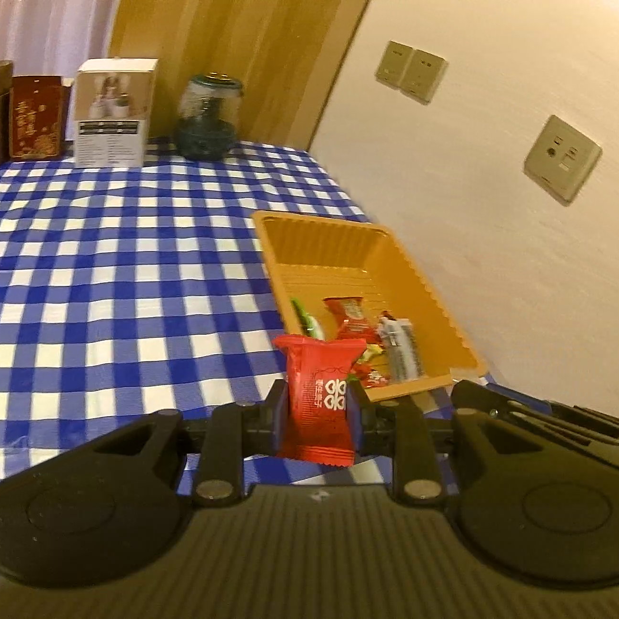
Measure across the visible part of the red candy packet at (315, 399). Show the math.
Physical size: about 5.6 cm
Opposite edges: (311, 461), (319, 340)
Apparent size = sqrt((319 - 311)^2 + (461 - 340)^2) = 121 px
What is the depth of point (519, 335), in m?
0.425
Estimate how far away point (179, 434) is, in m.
0.085
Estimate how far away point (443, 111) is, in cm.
49.7
